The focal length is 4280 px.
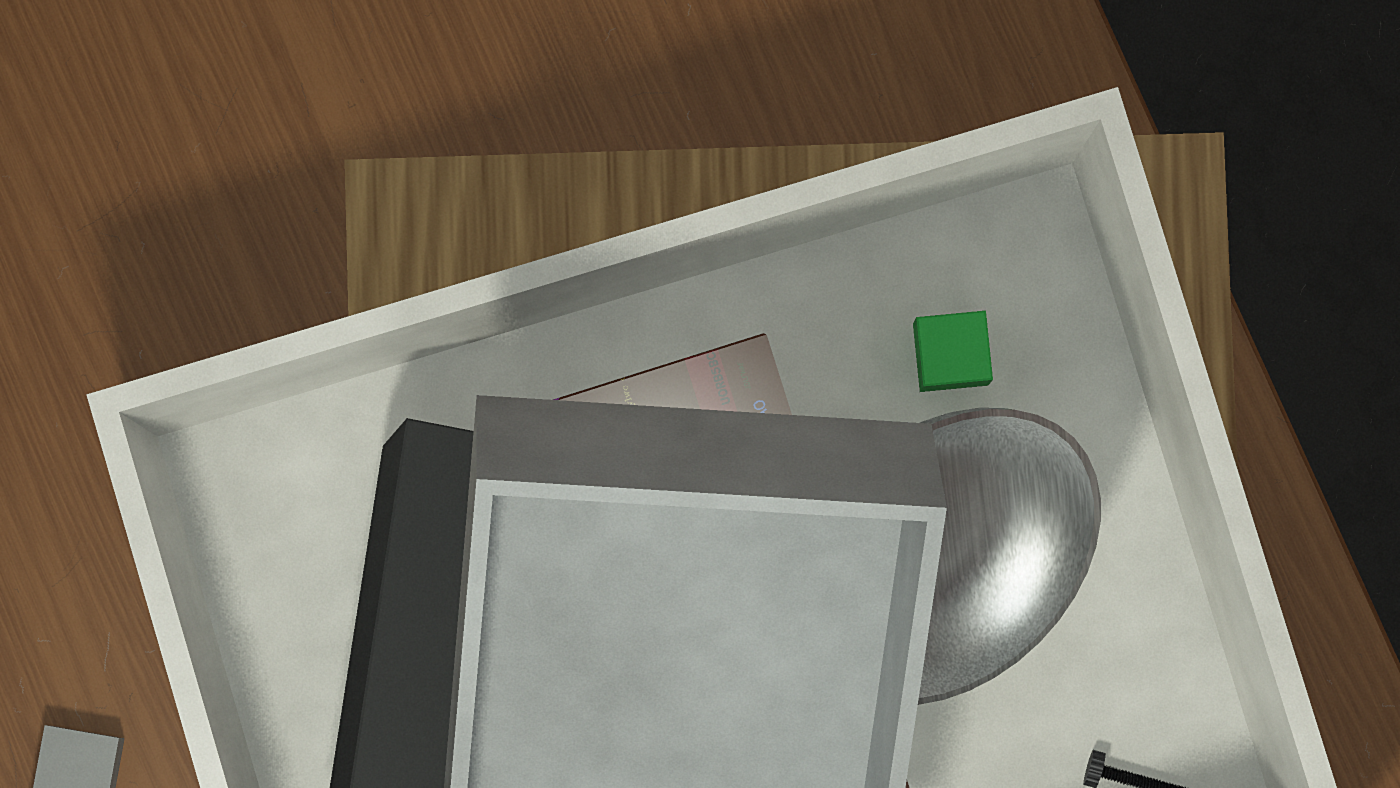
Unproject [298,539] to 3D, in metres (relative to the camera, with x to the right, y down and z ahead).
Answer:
(-0.159, 0.058, 1.698)

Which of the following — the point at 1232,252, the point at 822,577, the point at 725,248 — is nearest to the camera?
the point at 822,577

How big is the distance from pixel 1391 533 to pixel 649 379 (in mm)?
1039

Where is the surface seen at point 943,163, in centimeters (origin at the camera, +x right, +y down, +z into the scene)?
(9.1, -8.6, 159.5)

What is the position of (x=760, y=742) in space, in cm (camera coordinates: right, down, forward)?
(2.2, 12.8, 157.4)

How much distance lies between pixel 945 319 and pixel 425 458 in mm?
215

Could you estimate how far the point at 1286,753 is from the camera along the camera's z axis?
1607 millimetres

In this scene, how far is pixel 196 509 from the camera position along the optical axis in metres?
1.699

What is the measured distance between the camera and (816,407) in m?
1.704

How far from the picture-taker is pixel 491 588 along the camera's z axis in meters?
1.535

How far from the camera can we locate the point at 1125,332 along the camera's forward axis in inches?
67.13

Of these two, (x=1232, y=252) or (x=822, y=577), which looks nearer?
(x=822, y=577)

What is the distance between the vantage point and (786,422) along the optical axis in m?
1.504

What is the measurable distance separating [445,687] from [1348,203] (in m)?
1.093

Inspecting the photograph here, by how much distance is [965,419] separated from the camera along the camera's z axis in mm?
1543

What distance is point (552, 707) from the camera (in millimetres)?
1562

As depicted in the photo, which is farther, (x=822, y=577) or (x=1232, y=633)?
(x=1232, y=633)

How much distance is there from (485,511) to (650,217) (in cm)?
28.5

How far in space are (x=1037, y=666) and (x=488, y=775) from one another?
0.804 feet

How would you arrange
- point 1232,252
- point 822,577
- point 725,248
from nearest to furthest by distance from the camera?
point 822,577 < point 725,248 < point 1232,252

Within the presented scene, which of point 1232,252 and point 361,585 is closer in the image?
point 361,585

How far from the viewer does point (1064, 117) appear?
5.237ft

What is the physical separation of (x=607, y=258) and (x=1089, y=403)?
22.7cm
